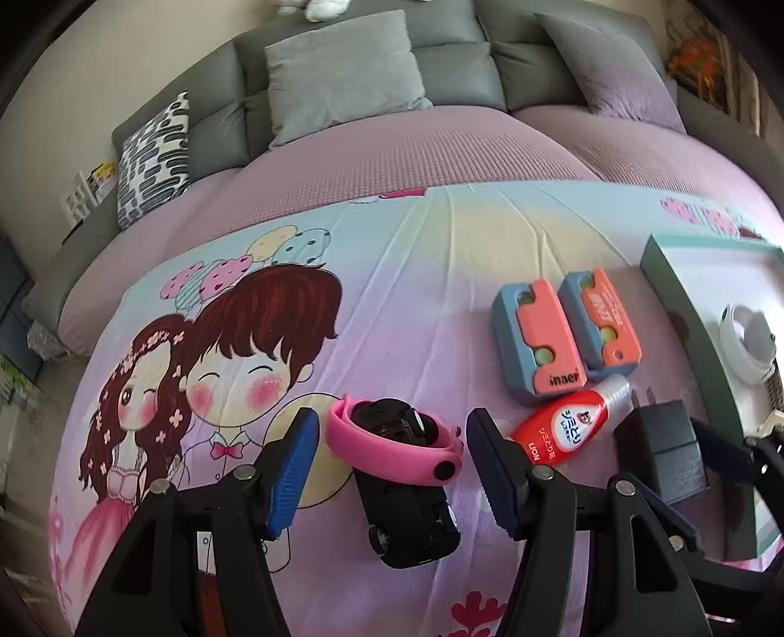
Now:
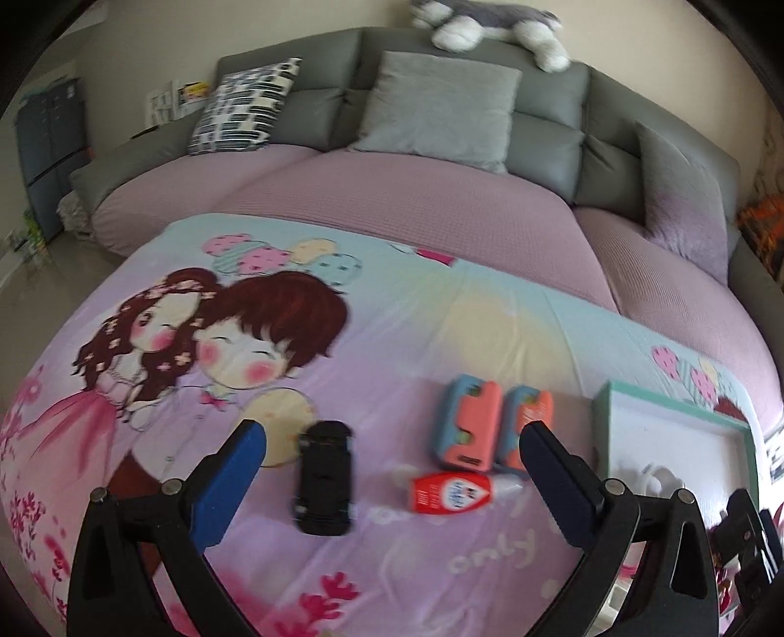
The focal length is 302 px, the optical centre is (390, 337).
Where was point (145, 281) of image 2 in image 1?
[116, 358]
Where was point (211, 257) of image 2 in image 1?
[171, 300]
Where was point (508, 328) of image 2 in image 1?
[519, 226]
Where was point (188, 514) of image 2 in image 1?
on the gripper
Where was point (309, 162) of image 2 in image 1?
[237, 177]
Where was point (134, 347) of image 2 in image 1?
[125, 431]
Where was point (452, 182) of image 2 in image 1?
[385, 130]
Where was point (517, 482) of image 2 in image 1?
[623, 382]
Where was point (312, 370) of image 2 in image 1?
[324, 360]
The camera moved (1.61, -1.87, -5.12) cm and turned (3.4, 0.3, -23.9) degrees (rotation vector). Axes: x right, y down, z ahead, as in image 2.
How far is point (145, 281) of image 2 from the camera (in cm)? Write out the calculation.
Same point in image 1: (116, 358)
Lens distortion: too large to triangulate
Depth ~ 28.2 cm
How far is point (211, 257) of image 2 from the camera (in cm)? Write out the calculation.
Same point in image 1: (171, 300)
Lens distortion: too large to triangulate
Depth ~ 31.8 cm
